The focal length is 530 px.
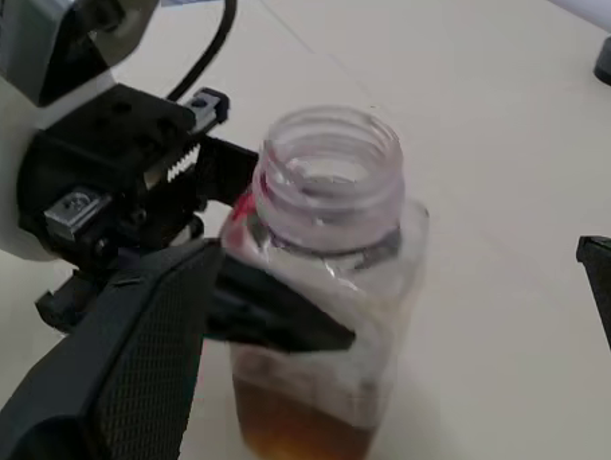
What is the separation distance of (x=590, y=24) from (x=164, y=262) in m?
0.768

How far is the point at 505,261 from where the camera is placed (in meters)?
0.358

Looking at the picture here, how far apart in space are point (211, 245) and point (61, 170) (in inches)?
3.70

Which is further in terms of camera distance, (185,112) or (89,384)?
(185,112)

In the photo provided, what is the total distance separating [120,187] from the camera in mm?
164

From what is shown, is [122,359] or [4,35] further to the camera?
[4,35]

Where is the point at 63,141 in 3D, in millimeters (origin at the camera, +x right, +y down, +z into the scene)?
(-75, -28, 170)

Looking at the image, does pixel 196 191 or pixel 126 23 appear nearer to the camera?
pixel 126 23

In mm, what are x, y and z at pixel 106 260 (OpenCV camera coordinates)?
(-59, 9, 165)

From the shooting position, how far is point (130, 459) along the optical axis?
0.219 feet

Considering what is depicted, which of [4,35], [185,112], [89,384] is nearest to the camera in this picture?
[89,384]

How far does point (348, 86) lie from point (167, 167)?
0.383m

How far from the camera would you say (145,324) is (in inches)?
2.80

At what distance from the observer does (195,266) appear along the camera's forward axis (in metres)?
0.090

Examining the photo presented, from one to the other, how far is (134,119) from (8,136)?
0.037 metres

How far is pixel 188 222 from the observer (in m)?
0.198

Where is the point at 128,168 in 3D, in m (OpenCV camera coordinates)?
(-0.053, -0.019, 0.164)

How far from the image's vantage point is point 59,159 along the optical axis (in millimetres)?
170

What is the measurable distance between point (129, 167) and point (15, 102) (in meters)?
0.037

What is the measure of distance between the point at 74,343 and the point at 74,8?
0.090 metres

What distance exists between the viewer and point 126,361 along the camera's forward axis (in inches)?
2.60

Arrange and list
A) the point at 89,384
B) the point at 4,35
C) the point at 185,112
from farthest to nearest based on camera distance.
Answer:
the point at 185,112
the point at 4,35
the point at 89,384

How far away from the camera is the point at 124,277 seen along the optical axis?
8.1 cm
